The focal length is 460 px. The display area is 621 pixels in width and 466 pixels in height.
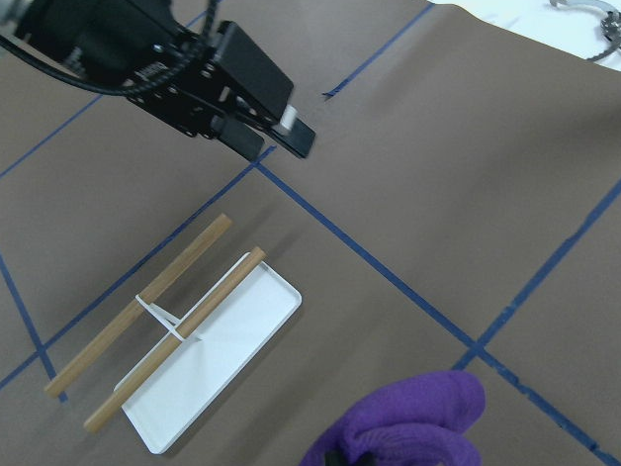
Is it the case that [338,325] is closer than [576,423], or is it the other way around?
[576,423]

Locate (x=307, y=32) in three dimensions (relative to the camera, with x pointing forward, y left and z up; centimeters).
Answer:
(81.5, 0.6, 35.9)

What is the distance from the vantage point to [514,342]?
18.53 inches

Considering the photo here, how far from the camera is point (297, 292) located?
0.57m

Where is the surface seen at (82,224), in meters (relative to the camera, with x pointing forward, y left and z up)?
(0.739, 0.369, 0.014)

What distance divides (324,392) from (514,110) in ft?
1.44

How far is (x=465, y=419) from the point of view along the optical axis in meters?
0.26

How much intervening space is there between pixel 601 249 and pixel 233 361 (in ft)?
1.41

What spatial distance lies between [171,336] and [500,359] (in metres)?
0.34

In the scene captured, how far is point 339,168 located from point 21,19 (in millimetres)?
432

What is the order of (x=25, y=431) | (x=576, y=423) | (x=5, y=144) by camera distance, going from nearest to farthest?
(x=576, y=423)
(x=25, y=431)
(x=5, y=144)

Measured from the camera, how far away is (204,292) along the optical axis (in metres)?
0.61

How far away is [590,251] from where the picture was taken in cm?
49.3

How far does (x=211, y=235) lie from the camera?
0.48 metres

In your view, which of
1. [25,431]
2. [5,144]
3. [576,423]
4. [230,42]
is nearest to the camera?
[230,42]

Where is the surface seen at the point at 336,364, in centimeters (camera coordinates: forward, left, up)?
(51.2, -2.9, -14.7)

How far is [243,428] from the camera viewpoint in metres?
0.51

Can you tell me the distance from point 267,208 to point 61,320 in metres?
0.34

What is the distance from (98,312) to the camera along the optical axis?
0.64 metres

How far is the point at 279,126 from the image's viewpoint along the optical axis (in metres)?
0.35

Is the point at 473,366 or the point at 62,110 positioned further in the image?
the point at 62,110

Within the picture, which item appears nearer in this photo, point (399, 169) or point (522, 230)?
point (522, 230)

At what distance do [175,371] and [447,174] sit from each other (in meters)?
0.42
